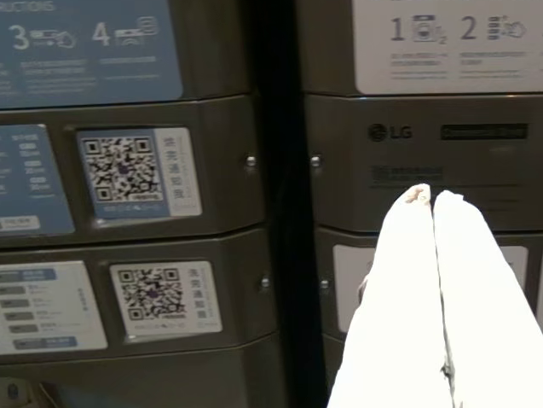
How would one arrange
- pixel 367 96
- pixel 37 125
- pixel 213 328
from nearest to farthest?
pixel 367 96 → pixel 37 125 → pixel 213 328

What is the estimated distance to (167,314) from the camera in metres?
0.609

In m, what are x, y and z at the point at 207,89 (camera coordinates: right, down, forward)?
(-0.053, -0.101, 0.524)

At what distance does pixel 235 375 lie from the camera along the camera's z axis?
63.7 cm

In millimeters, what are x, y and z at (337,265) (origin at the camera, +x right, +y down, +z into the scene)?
(69, 63, 568)

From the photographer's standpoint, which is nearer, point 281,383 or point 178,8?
point 178,8

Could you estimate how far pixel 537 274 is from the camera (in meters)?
0.518

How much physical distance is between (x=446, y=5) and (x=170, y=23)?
0.229m

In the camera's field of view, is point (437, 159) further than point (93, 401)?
No

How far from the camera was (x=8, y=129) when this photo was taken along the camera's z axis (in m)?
0.542

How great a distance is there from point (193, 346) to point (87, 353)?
11.0 centimetres

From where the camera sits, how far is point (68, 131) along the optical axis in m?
0.541

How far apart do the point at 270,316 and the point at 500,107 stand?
0.330m

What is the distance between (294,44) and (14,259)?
13.46 inches

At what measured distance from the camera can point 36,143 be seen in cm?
54.4

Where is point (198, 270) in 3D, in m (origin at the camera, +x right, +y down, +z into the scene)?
(-0.071, 0.067, 0.586)

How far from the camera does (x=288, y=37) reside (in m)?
0.557

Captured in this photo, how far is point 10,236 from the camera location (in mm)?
583

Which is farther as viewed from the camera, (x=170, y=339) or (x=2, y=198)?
(x=170, y=339)

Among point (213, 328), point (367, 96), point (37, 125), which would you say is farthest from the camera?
point (213, 328)

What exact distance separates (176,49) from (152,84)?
0.038 m

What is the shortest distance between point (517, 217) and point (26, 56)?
1.477 feet

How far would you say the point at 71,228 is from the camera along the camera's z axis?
574mm
